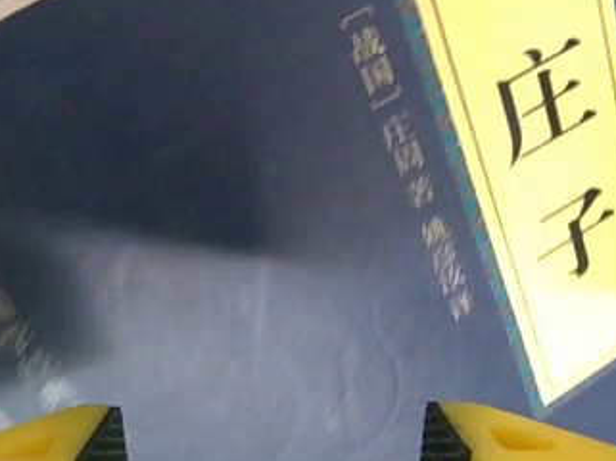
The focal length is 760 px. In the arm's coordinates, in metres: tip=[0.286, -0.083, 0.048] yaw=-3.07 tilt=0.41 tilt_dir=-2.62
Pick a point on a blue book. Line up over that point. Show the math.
Blue book: at (225, 200)
Going straight down, the gripper lands at: (220, 347)
Gap right in the picture ≈ 0.001 m
Gap up in the picture ≈ 0.025 m
Picture right, in the arm's axes = (cos(yaw), sin(yaw)) = (cos(-3.07), sin(-3.07)) = (-0.997, -0.072)
Picture up, in the arm's axes = (-sin(yaw), cos(yaw)) = (0.072, -0.997)
Move = gap right × picture right + gap up × picture up = 0.001 × (-0.997, -0.072) + 0.025 × (0.072, -0.997) = (0.001, -0.025) m
Target = tip + move = (0.286, -0.083) + (0.001, -0.025) = (0.287, -0.108) m
Distance to move = √(0.001² + (-0.025)²) = 0.025 m
Lined up before moving (within 0.02 m)? 0.025 ≥ 0.02, so no
